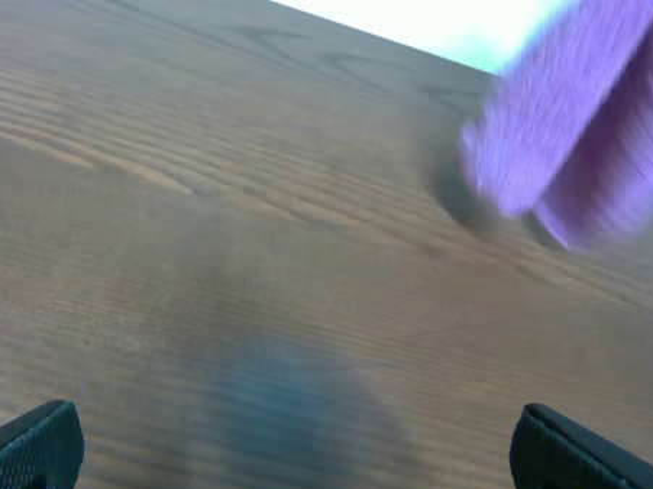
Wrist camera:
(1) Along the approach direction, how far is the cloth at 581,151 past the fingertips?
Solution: 0.243 m
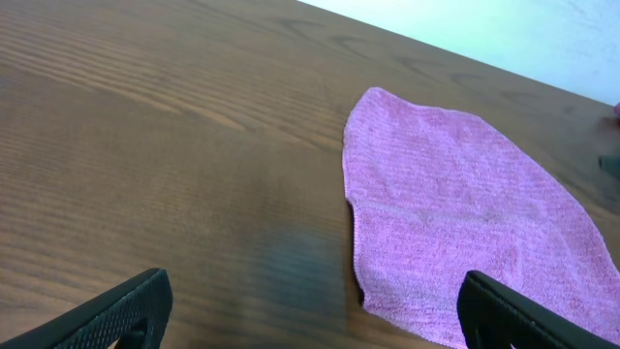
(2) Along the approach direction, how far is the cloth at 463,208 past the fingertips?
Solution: 0.203 m
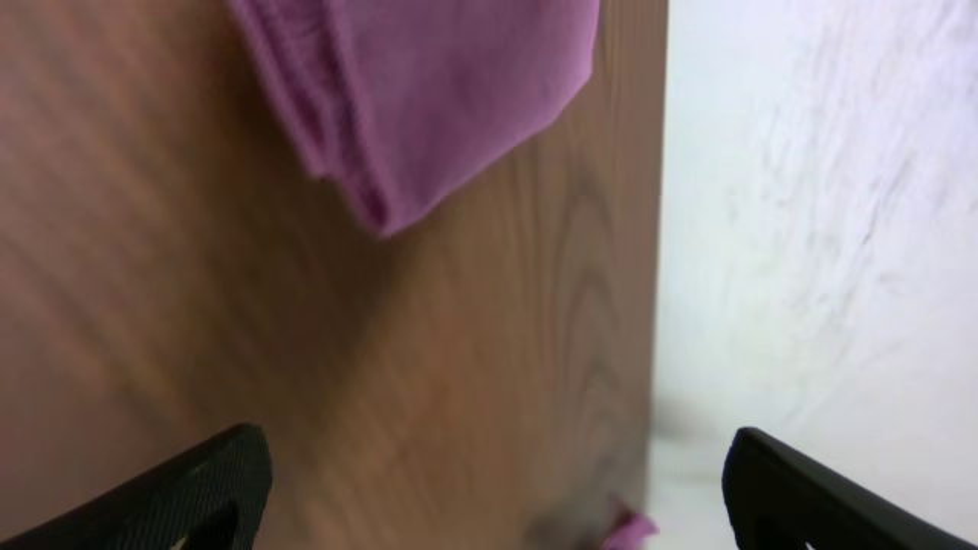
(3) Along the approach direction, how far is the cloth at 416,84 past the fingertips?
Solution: 0.100 m
